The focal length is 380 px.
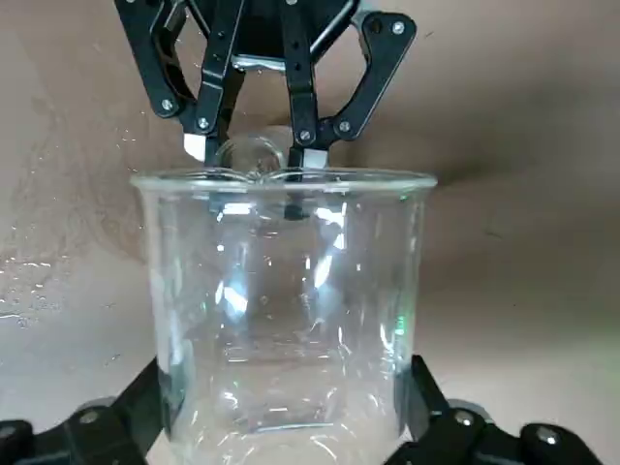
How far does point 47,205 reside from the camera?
1.057 ft

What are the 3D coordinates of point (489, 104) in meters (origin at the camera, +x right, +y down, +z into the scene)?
(0.176, -0.132, 0.369)

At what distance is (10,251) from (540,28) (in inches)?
21.03

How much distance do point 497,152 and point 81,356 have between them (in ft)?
1.464

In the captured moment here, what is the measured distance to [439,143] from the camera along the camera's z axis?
367mm

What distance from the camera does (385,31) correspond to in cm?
15.5

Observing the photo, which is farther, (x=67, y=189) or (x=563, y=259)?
(x=563, y=259)

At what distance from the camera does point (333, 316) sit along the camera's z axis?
0.227 meters

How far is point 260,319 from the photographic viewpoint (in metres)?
0.206

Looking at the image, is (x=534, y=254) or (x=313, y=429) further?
(x=534, y=254)

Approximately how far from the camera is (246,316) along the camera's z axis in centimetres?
20.2

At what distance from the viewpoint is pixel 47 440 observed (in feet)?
0.318

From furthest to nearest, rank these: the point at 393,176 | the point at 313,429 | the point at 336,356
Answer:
the point at 393,176 → the point at 336,356 → the point at 313,429

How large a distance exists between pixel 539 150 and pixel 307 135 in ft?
1.057

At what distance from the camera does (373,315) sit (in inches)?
9.63

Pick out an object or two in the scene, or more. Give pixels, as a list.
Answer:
- beaker (282, 309)

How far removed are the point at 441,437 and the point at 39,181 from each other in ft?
1.191

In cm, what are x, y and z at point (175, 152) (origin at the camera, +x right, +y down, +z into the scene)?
(-12.0, -7.6, 33.2)
